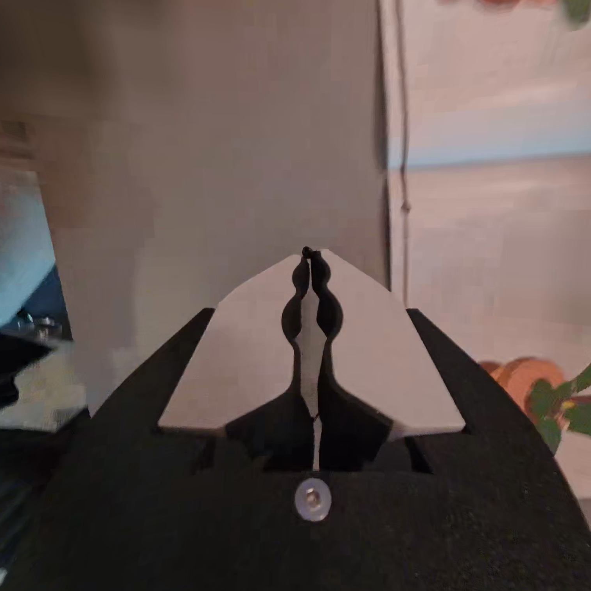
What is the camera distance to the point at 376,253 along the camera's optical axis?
0.167m

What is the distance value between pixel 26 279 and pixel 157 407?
0.259 metres

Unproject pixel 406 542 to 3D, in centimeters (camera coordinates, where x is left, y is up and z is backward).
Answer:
(-1.6, -3.5, -4.6)

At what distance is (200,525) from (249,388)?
0.027 m

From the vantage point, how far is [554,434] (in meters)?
0.176

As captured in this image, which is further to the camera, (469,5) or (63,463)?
(469,5)

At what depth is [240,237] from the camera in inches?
6.90

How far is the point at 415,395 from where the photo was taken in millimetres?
69

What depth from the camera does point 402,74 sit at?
5.69 inches

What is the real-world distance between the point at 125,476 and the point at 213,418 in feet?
0.055

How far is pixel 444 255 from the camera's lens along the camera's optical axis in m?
0.161

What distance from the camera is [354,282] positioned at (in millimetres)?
105

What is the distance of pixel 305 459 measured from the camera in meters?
0.200

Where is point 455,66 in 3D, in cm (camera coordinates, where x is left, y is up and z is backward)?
(-7.7, 10.9, -13.9)

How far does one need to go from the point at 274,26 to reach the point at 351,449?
23.2 cm

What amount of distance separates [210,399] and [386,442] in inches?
1.50

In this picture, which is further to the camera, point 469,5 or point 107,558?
point 469,5

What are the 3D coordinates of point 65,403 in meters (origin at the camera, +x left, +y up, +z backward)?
(0.454, -0.211, -0.675)

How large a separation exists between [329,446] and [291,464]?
0.026 meters

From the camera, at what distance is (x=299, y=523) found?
0.048m
